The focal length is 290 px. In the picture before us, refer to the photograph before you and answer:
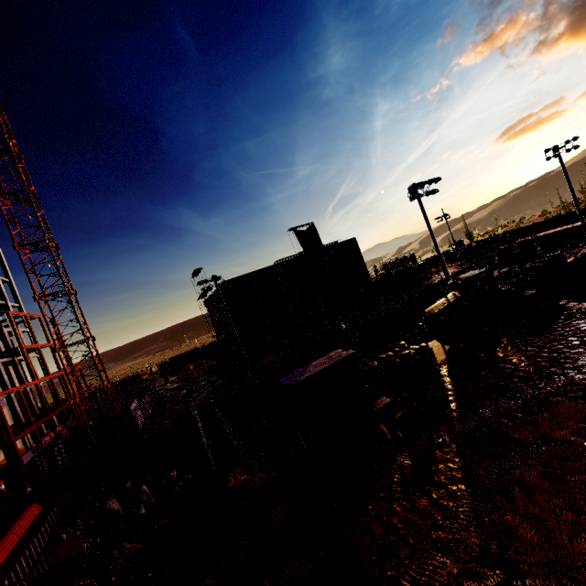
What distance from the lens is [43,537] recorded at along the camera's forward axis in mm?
16812

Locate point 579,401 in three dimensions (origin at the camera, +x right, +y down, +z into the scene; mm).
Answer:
(10094, 3828, 10336)

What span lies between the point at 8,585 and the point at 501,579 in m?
16.0

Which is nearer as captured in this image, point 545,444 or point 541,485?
point 541,485

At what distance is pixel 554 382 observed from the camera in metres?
11.8

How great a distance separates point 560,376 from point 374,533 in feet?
32.7

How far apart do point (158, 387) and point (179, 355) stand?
16.3m

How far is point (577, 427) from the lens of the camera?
909 cm

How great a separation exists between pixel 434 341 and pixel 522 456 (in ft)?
41.7

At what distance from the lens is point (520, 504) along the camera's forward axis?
24.3 feet

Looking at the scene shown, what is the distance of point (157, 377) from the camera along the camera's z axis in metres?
61.0

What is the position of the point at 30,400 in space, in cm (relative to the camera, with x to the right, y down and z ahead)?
(-3313, 1359, 3700)

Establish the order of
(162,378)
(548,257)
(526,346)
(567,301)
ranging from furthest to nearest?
(162,378) > (548,257) > (567,301) > (526,346)

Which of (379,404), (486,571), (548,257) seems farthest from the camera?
(548,257)

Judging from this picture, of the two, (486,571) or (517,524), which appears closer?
(486,571)

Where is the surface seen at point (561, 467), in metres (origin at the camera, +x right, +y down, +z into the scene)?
(7.48, 4.86, 8.16)

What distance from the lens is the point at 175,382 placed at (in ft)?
154

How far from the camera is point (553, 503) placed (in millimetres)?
7184

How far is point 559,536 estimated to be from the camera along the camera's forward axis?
21.3 ft

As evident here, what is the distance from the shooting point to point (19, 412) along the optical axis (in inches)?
1325

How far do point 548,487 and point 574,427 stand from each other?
2.86 meters

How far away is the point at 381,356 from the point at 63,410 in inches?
1515

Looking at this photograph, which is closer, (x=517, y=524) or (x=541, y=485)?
(x=517, y=524)
